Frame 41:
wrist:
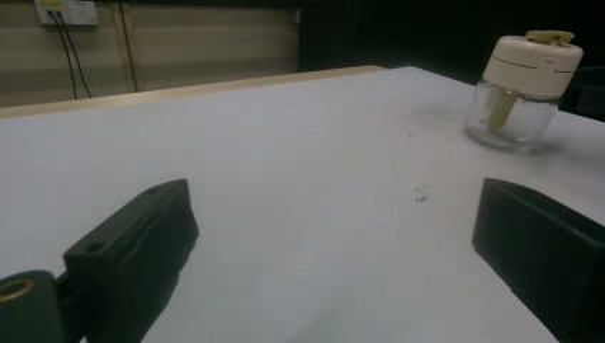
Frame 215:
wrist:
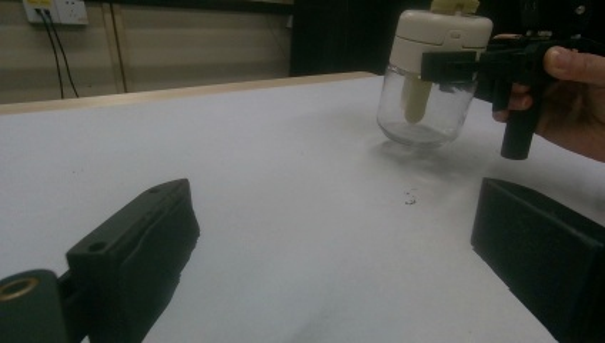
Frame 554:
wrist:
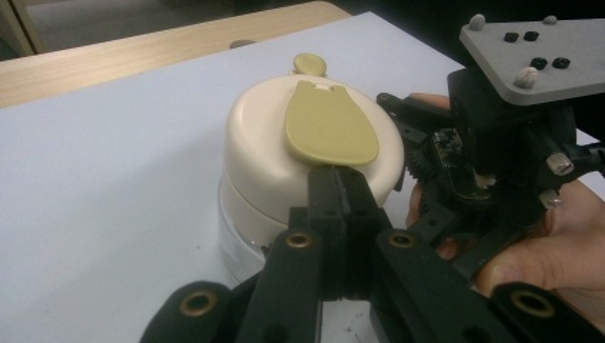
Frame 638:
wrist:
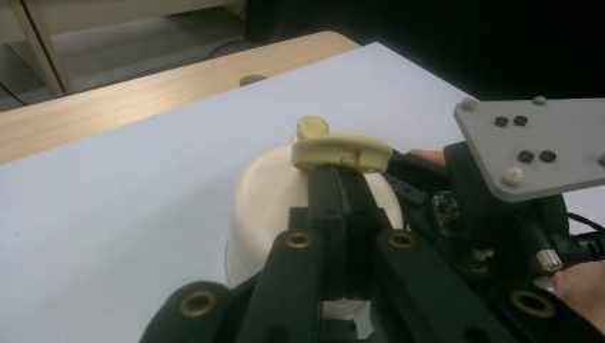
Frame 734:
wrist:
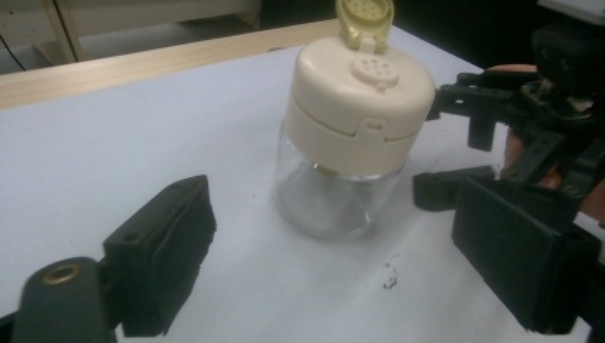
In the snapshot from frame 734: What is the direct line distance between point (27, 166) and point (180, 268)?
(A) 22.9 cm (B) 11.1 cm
(A)
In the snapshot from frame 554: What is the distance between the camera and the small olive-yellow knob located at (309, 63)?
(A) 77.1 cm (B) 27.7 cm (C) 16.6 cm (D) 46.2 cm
(C)
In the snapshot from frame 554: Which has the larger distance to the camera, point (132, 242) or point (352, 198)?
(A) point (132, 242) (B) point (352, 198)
(A)
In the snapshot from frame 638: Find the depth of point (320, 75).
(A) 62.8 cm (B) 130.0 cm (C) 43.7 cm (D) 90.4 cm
(C)
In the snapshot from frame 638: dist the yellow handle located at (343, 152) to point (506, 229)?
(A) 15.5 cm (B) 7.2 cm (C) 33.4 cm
(B)
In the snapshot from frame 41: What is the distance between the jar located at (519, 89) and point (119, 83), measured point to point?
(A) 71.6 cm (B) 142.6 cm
(B)
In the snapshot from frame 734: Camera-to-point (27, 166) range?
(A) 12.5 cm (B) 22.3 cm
(B)
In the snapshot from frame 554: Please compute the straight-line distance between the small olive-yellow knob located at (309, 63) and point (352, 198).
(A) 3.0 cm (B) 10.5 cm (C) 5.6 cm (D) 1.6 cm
(B)
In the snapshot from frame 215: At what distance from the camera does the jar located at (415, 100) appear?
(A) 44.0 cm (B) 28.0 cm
(B)
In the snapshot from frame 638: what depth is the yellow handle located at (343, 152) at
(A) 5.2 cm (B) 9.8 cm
(B)
